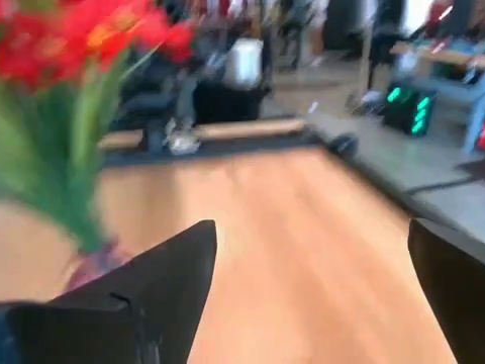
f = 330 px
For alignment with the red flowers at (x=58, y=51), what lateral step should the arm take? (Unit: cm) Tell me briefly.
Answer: For the red flowers at (x=58, y=51): 11.8 cm to the left.
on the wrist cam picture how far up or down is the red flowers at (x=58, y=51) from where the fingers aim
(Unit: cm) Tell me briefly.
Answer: Looks like 5.9 cm up.
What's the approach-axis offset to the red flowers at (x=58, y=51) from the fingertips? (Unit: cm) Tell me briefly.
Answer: Roughly 7.2 cm ahead of the tips.
